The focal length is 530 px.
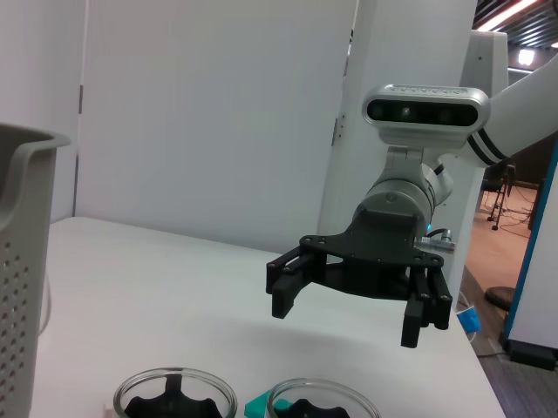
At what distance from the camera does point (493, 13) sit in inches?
128.15

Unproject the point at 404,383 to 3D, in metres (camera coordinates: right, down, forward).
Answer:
(0.119, 0.157, 0.489)

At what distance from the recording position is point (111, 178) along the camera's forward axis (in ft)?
2.782

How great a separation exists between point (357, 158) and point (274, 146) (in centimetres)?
13.1

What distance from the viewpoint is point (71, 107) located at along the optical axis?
80.1 centimetres

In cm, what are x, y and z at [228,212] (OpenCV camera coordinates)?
(-7.2, 0.1, 85.1)

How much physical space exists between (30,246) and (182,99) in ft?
1.789

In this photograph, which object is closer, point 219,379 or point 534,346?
point 219,379

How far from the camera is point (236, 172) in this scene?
83.6 centimetres

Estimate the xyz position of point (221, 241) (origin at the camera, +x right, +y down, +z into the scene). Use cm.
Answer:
(-8.4, 4.8, 86.3)

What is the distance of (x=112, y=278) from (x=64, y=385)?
0.753 feet

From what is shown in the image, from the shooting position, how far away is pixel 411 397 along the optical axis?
1.533 ft

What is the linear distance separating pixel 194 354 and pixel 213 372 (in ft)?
0.104

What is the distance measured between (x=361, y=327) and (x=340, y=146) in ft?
1.061

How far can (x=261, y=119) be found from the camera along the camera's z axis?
81.5cm

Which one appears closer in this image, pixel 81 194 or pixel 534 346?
pixel 81 194

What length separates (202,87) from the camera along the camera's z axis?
809 millimetres

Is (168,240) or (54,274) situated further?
(168,240)

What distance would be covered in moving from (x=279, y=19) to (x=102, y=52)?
270mm

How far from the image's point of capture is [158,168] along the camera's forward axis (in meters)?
0.841

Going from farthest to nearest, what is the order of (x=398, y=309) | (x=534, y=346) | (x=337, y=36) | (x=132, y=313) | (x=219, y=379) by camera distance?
(x=534, y=346)
(x=337, y=36)
(x=398, y=309)
(x=132, y=313)
(x=219, y=379)

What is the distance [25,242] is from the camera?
29.7 cm

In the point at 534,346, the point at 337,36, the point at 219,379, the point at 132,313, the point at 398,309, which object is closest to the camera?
the point at 219,379
